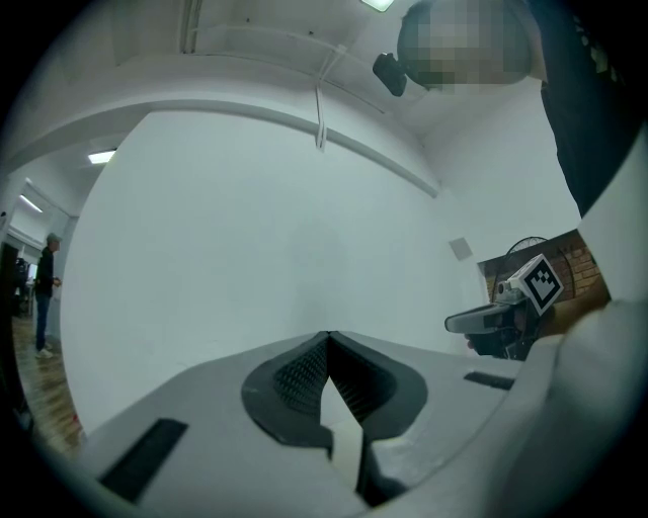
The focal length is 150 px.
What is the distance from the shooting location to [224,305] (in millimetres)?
385

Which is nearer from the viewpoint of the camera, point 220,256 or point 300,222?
point 220,256

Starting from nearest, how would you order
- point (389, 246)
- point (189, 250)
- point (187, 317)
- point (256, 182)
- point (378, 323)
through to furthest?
point (187, 317)
point (189, 250)
point (256, 182)
point (378, 323)
point (389, 246)

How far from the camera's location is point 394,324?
0.621 m

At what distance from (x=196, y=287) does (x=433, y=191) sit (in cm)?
180.5

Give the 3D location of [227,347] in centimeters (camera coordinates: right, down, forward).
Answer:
(-27.5, 25.5, 35.5)

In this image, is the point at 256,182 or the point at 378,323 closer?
the point at 256,182

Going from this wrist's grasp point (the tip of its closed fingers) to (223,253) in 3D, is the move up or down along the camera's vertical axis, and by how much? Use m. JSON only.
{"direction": "up", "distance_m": 0.067}

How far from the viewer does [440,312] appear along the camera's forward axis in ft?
2.679

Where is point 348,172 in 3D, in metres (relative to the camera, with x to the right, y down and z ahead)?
(0.134, -0.471, 0.775)

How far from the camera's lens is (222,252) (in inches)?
16.50

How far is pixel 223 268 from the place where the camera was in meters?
0.409

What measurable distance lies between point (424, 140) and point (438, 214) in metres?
1.245

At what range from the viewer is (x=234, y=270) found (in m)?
0.423

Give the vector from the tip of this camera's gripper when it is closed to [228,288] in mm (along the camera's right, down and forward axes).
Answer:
(-290, 38, 292)

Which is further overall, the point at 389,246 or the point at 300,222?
the point at 389,246

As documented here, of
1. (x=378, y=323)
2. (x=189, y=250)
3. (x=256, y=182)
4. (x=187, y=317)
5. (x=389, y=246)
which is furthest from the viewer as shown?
(x=389, y=246)

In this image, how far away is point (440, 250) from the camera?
3.338 feet

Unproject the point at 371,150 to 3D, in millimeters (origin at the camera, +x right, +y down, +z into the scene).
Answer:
(313, -726, 884)

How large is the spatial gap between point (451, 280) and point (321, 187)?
3.799ft

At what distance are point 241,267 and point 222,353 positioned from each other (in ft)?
0.853

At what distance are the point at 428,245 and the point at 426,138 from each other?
1.726m

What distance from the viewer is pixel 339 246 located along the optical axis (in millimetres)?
609

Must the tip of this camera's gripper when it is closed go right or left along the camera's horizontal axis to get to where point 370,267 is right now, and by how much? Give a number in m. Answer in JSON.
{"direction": "right", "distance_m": 0.189}

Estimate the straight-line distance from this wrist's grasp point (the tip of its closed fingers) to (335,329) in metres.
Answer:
0.443

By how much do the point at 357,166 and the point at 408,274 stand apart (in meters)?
0.692

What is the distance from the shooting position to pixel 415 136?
62.54 inches
